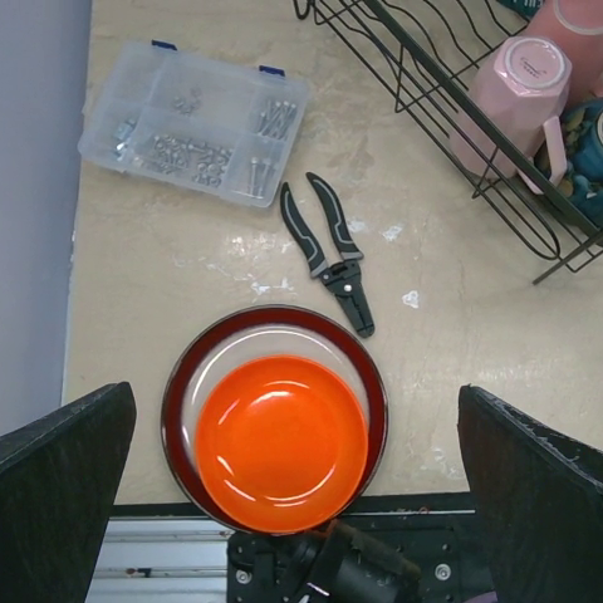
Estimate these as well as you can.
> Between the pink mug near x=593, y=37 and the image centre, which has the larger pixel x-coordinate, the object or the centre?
The object
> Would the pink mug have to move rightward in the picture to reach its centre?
No
